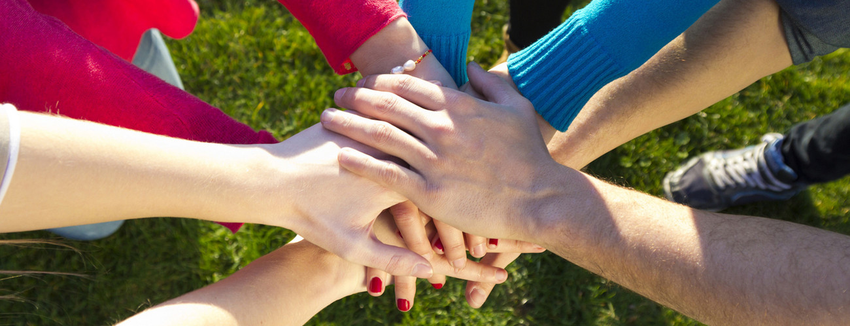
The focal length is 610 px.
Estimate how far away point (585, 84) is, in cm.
85.7
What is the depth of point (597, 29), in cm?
82.5
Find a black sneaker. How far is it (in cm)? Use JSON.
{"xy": [733, 177], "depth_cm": 116.2}
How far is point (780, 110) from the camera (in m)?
1.276
